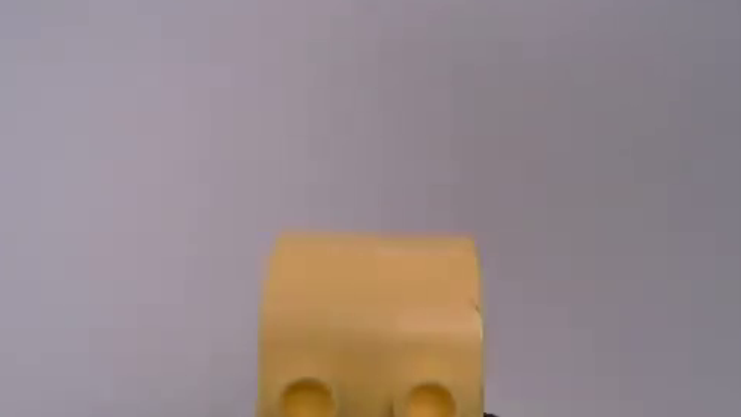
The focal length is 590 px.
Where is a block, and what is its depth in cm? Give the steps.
Location: (369, 374)
Edge pixels: (258, 400), (482, 406)
Span in the image = sqrt((482 - 258)^2 + (406 - 400)^2) = 224 px
Actual span ≈ 3.2 cm
Distance = focal length * actual span / span in the image = 590 * 3.2 / 224 = 8.4 cm
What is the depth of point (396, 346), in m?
0.083
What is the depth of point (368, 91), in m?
0.283
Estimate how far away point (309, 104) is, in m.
0.276
